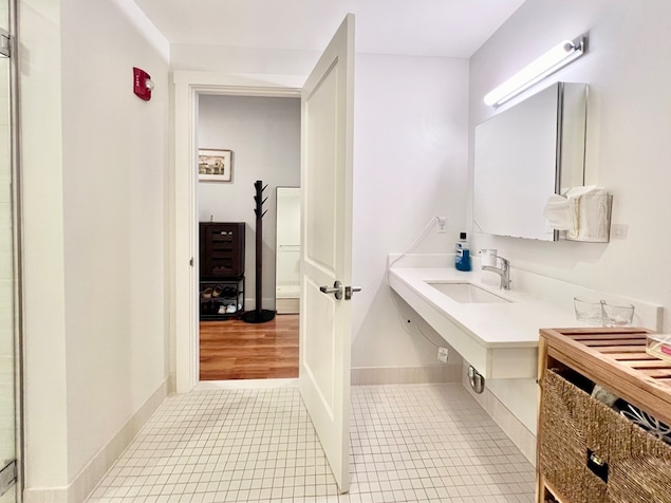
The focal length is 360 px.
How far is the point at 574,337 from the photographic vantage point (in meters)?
1.04

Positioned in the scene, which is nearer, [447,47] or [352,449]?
[352,449]

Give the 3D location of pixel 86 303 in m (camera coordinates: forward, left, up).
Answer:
(1.47, 1.01, -0.21)

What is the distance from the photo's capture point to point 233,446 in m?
1.82

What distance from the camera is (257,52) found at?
2313mm

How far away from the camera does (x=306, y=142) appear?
7.15ft

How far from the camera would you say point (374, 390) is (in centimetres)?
244

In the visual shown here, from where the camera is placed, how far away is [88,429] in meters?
1.50

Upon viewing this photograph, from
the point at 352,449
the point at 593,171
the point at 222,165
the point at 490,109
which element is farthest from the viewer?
the point at 222,165

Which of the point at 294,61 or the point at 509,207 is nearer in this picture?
the point at 509,207

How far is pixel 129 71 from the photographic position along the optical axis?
1795 millimetres

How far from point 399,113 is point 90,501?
2568mm

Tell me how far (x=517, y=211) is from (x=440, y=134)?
0.90 metres

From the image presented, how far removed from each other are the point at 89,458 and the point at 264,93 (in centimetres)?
216

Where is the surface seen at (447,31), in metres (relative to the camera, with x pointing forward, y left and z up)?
(2.09, -0.65, 1.27)

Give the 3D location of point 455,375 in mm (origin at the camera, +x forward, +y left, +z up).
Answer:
(2534, -843, -867)

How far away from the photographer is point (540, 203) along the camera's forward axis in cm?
162

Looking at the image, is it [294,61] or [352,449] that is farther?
[294,61]

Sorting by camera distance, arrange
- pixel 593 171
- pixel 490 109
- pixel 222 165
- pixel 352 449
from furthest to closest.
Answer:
1. pixel 222 165
2. pixel 490 109
3. pixel 352 449
4. pixel 593 171

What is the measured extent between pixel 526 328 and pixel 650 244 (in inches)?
18.2

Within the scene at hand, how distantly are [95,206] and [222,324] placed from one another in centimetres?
261

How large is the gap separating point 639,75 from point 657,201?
1.43 ft

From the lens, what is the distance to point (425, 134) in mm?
2434
